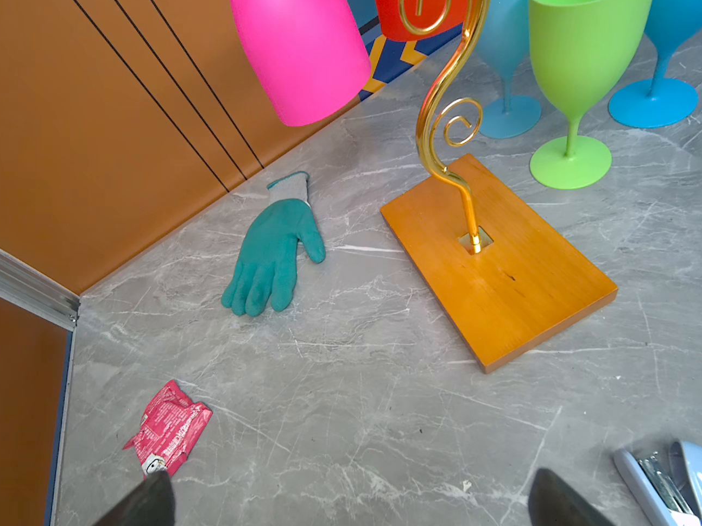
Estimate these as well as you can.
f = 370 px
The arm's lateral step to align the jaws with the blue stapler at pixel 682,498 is 19.4 centimetres right.
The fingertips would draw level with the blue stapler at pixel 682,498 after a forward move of 7.4 centimetres.
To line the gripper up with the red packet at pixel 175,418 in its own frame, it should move 18.5 centimetres left and 20.8 centimetres down.
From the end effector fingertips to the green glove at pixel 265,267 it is 38.0 centimetres.
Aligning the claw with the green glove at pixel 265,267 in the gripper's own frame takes 10.3 centimetres left and 9.9 centimetres down.
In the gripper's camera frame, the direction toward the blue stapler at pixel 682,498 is down.
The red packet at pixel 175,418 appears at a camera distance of 38.9 centimetres.
